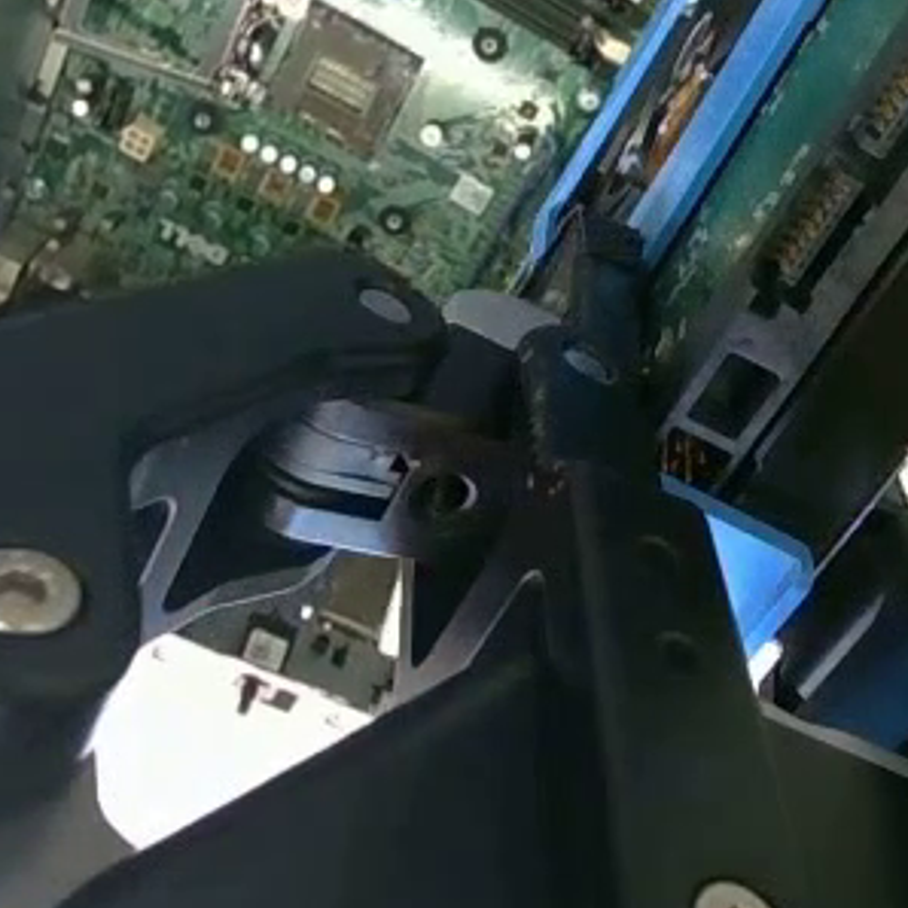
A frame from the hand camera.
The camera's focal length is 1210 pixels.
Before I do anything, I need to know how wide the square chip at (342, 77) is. Best guess: 4.0 centimeters.
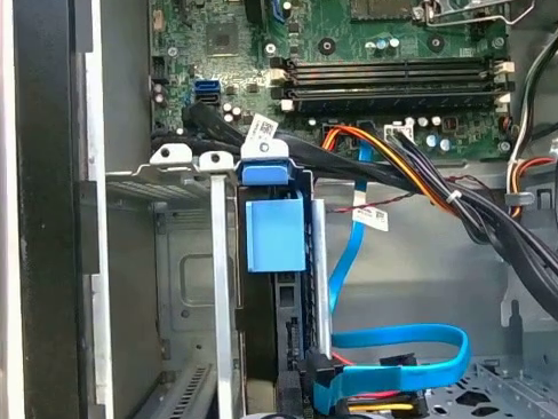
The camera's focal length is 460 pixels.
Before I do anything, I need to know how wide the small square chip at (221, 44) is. Best guess: 2.2 centimeters.
